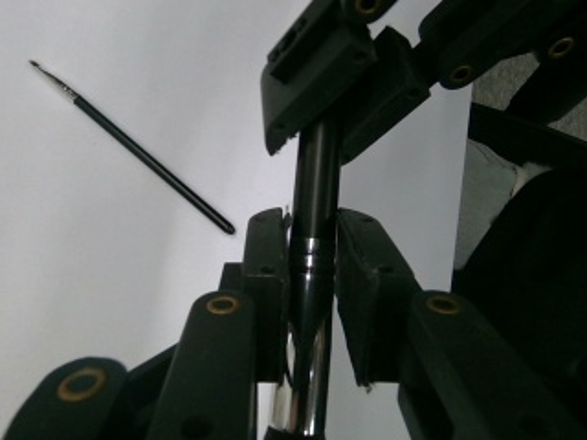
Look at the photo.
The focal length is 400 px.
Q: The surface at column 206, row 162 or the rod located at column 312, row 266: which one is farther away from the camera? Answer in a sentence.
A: From the camera's viewpoint, the farther of the surface at column 206, row 162 and the rod located at column 312, row 266 is the surface at column 206, row 162.
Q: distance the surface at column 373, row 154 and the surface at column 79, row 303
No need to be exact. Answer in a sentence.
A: The actual distance between the surface at column 373, row 154 and the surface at column 79, row 303 is close to 0.17 metres.
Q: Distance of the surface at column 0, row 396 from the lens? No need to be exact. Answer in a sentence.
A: The surface at column 0, row 396 has a depth from the camera of 0.18 metres.
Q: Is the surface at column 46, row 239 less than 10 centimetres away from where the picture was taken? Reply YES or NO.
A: NO
